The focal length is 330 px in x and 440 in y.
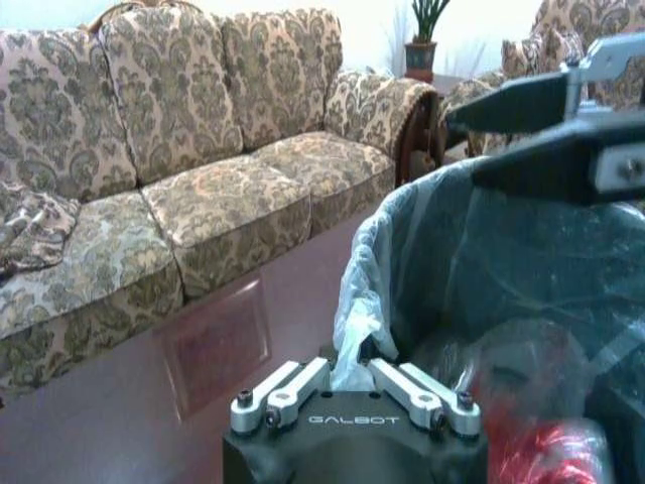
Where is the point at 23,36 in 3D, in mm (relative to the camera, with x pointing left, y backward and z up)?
(1173, -1282, 603)

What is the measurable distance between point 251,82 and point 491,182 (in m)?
1.742

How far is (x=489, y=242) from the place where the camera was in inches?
11.05

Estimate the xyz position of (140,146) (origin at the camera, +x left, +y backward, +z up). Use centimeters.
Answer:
(86.5, -153.4, 34.1)

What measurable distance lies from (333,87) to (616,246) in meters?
1.977

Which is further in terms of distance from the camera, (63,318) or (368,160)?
(368,160)

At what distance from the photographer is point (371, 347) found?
0.613 ft

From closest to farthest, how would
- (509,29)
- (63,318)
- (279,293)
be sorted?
1. (279,293)
2. (63,318)
3. (509,29)

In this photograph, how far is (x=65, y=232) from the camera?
3.860 ft

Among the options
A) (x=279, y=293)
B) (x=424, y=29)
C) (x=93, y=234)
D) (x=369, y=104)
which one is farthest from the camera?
(x=424, y=29)

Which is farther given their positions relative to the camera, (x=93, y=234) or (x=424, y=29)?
(x=424, y=29)

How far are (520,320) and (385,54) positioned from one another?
2.817 metres

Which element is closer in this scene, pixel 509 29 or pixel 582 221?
pixel 582 221

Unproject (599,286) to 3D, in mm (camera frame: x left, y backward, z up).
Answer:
(-209, -248, -25)

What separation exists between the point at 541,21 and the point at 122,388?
235.9cm

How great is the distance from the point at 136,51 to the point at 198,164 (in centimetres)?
44.9

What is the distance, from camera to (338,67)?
210.4cm

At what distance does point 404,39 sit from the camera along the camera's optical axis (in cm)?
287.7

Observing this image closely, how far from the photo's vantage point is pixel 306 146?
5.917 ft

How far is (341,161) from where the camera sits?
5.289 ft

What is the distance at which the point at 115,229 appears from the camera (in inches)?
48.53

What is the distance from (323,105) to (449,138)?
787 millimetres

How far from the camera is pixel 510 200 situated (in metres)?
0.265
